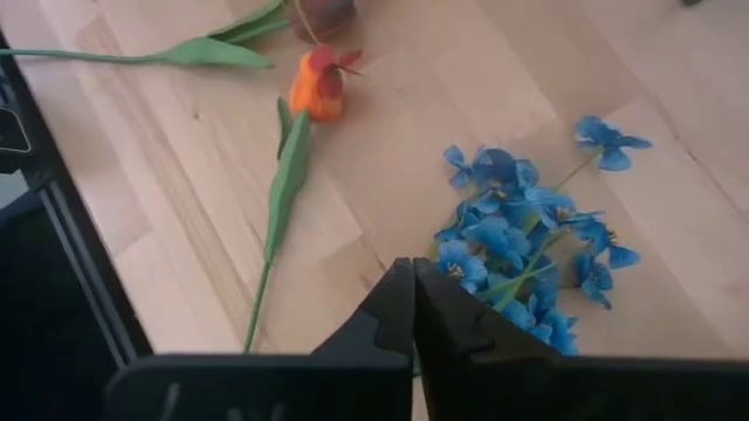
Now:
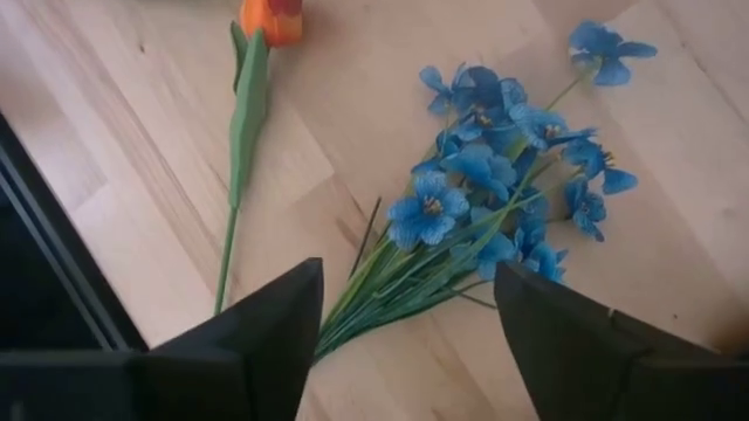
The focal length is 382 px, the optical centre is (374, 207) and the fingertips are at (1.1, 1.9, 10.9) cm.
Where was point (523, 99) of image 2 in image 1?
[535, 178]
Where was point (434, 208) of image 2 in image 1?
[456, 274]
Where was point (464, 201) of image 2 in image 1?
[483, 269]
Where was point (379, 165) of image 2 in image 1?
[403, 228]
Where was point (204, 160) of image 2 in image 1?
[243, 217]
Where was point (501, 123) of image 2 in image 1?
[515, 198]
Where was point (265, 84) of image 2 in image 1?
[305, 155]
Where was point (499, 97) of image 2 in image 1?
[513, 175]
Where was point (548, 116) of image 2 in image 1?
[558, 198]
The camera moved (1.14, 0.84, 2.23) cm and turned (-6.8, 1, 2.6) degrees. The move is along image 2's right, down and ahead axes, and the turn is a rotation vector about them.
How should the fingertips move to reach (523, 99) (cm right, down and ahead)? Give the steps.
Same point in image 1: (535, 178)
Lens distortion: small
Without the rotation = (535, 178) rotated by (6.8, -1, -2.6) degrees = (527, 125)
Disparity in y = 125 - 99 = 26 px
Pixels from centre = 125 - 207 = -82 px
Depth = (focal length * move down - pixels from centre * move ahead) / disparity = (382 * 0.84 - (-82) * 2.23) / 26 = (320.88 - (-182.86)) / 26 = 503.74 / 26 = 19.4 cm
Right of the camera = (x - centre x) * depth / focal length = (523 - 374) * 19.4 / 382 = 7.6 cm
Down from the camera = (y - centre y) * depth / focal length = (99 - 207) * 19.4 / 382 = -5.5 cm
Offset = (right, down, depth) - fingertips = (7.6, -5.5, 19.4) - (1.1, 1.9, 10.9) = (6.5, -7.4, 8.5) cm
Between the fingers? no
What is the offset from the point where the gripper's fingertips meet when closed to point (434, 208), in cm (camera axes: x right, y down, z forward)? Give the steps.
Same point in image 1: (456, 274)
Lens distortion: small
Without the rotation = (456, 274) rotated by (6.8, -1, -2.6) degrees = (450, 224)
Disparity in x = 450 - 434 = 16 px
Pixels from centre = 450 - 374 = 76 px
Depth = (focal length * move right - pixels from centre * move ahead) / disparity = (382 * 1.14 - 76 * 2.23) / 16 = (435.48 - 169.48) / 16 = 266 / 16 = 16.6 cm
Right of the camera = (x - centre x) * depth / focal length = (434 - 374) * 16.6 / 382 = 2.6 cm
Down from the camera = (y - centre y) * depth / focal length = (208 - 207) * 16.6 / 382 = 0.0 cm
Offset = (right, down, depth) - fingertips = (2.6, 0.0, 16.6) - (1.1, 1.9, 10.9) = (1.5, -1.9, 5.7) cm
Between the fingers? no
